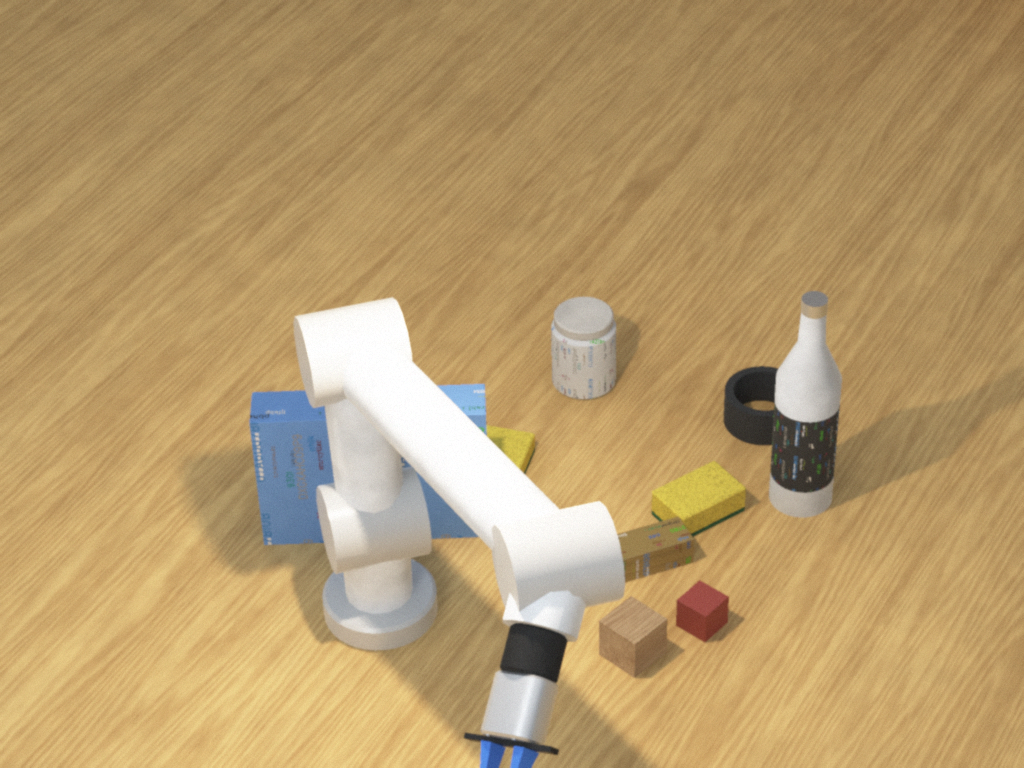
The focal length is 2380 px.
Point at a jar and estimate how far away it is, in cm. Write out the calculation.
Position in the image: (583, 348)
Edges: (583, 297), (583, 399)
Size in the image = 399 - 297 = 102 px
Physical size ≈ 13.0 cm
Distance from the camera = focal length * physical size / size in the image = 2380 * 13.0 / 102 = 303.3 cm
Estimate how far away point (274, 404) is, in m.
2.741
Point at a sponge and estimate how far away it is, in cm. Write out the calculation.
Position in the image: (700, 498)
Edges: (658, 520), (738, 481)
Size in the image = sqrt((738 - 658)^2 + (520 - 481)^2) = 89 px
Physical size ≈ 10.7 cm
Distance from the camera = focal length * physical size / size in the image = 2380 * 10.7 / 89 = 286.1 cm
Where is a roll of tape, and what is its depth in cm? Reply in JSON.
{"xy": [746, 392], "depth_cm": 301.1}
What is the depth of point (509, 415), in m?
3.015
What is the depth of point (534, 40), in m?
3.713
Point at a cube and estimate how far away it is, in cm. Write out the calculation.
Position in the image: (632, 636)
Edges: (604, 617), (661, 655)
Size in the image = sqrt((661 - 604)^2 + (655 - 617)^2) = 69 px
Physical size ≈ 8.1 cm
Distance from the camera = focal length * physical size / size in the image = 2380 * 8.1 / 69 = 279.4 cm
